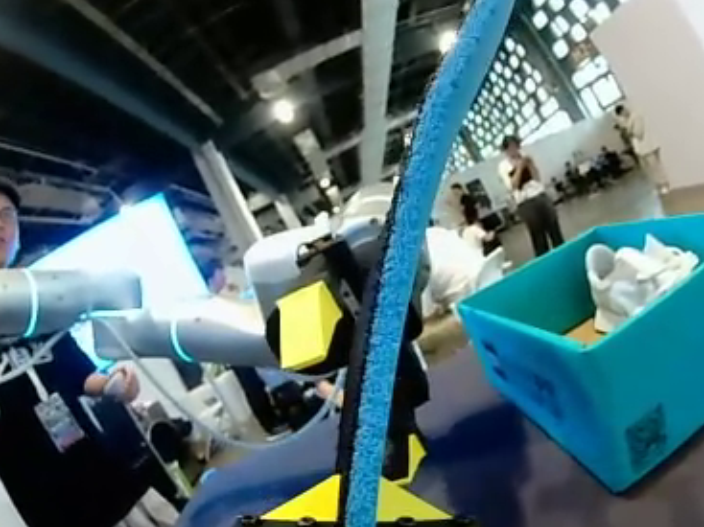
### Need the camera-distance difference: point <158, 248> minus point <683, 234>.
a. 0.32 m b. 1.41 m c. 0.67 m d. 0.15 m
b

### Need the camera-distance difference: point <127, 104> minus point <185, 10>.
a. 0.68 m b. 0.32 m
a

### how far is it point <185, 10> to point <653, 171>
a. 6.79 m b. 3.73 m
a

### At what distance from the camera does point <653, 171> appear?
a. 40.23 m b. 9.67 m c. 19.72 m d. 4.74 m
d

